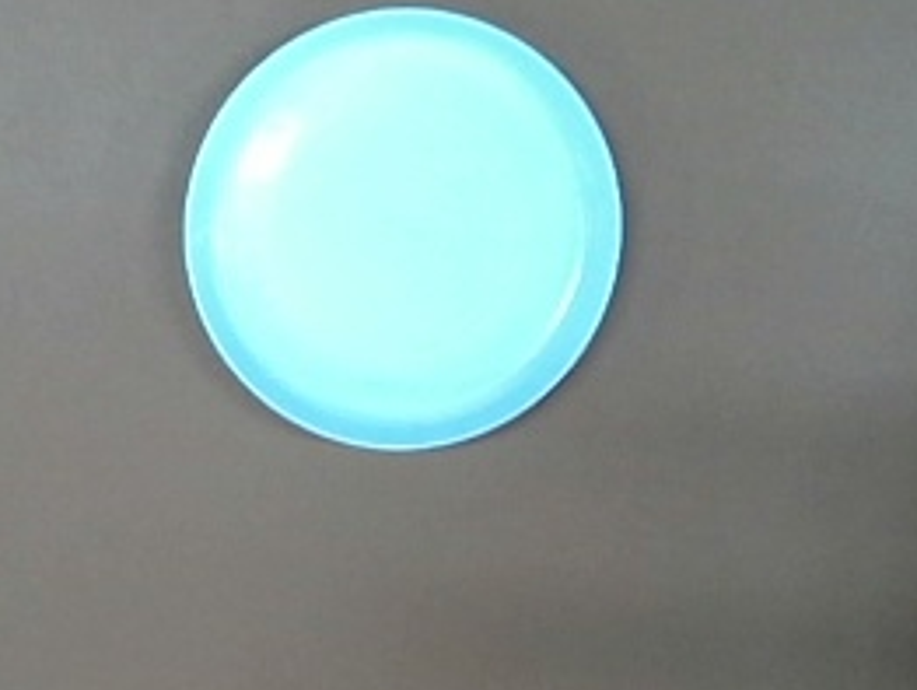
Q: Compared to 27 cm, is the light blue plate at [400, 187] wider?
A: No
